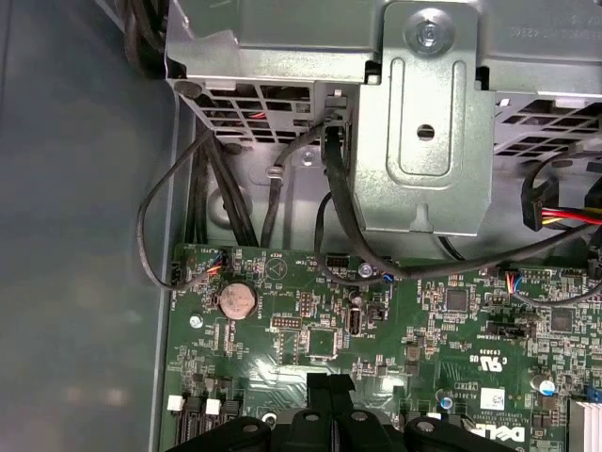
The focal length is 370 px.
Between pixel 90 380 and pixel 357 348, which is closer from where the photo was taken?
pixel 90 380

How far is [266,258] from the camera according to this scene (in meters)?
0.214

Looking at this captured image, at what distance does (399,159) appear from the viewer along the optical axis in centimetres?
13.1

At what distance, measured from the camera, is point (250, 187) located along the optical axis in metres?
0.235

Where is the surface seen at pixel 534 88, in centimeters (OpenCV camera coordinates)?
(8.5, -5.2, 13.3)

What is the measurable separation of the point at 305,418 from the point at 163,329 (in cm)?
13.3

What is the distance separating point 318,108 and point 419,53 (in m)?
0.047

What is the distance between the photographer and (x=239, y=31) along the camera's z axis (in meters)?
0.137

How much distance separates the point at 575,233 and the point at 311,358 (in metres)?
0.153

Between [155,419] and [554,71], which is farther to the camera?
[155,419]

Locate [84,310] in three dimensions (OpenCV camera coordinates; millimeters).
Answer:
(-82, 30, 139)

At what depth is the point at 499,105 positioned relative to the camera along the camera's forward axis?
0.144 m

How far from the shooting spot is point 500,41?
13.3 centimetres

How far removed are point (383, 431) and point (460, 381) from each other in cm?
13.2

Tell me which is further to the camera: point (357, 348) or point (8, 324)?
point (357, 348)

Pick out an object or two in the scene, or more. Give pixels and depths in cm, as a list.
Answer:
- metal drive cage [424,123]: 13.1 cm

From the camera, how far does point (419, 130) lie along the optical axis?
0.133 m

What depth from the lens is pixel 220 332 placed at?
0.698 feet
